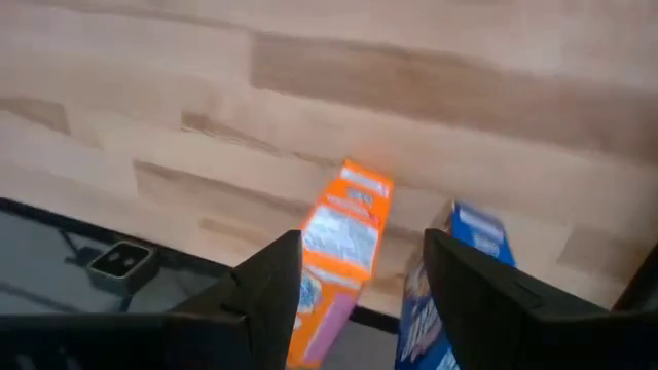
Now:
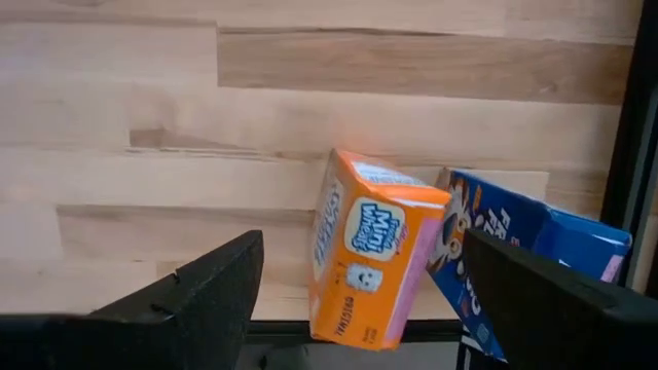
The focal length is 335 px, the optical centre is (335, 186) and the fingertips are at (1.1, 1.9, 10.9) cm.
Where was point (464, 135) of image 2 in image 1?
[479, 171]
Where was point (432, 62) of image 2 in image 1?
[459, 92]
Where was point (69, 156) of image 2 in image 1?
[142, 126]
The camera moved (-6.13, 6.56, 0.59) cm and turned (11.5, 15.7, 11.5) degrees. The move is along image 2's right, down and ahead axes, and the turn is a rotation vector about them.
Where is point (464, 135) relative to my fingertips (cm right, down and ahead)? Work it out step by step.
Same point in image 1: (479, 171)
Lens distortion: small
Without the rotation = (479, 171) rotated by (-11.5, -15.7, -11.5) degrees = (381, 219)
Shift in y = 219 - 135 = 84 px
Pixels from centre = 219 - 186 = 33 px
Depth = (focal length * move down - pixels from centre * move ahead) / shift = (335 * 6.56 - 33 * 0.59) / 84 = (2197.6 - 19.47) / 84 = 2178.13 / 84 = 25.9 cm
Right of the camera = (x - centre x) * depth / focal length = (464 - 335) * 25.9 / 335 = 10.0 cm
Down from the camera = (y - centre y) * depth / focal length = (135 - 186) * 25.9 / 335 = -3.9 cm
From the fingertips = (right, down, depth) - fingertips = (10.0, -3.9, 25.9) - (1.1, 1.9, 10.9) = (8.9, -5.8, 15.0) cm
Between the fingers? no
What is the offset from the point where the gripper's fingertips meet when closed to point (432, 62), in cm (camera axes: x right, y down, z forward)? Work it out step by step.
Same point in image 1: (459, 92)
Lens distortion: small
Without the rotation = (459, 92) rotated by (-11.5, -15.7, -11.5) degrees = (347, 153)
Shift in y = 153 - 62 = 91 px
Pixels from centre = 153 - 186 = -33 px
Depth = (focal length * move down - pixels from centre * move ahead) / shift = (335 * 6.56 - (-33) * 0.59) / 91 = (2197.6 - (-19.47)) / 91 = 2217.07 / 91 = 24.4 cm
Right of the camera = (x - centre x) * depth / focal length = (432 - 335) * 24.4 / 335 = 7.1 cm
Down from the camera = (y - centre y) * depth / focal length = (62 - 186) * 24.4 / 335 = -9.0 cm
From the fingertips = (right, down, depth) - fingertips = (7.1, -9.0, 24.4) - (1.1, 1.9, 10.9) = (6.0, -10.9, 13.5) cm
Between the fingers? no
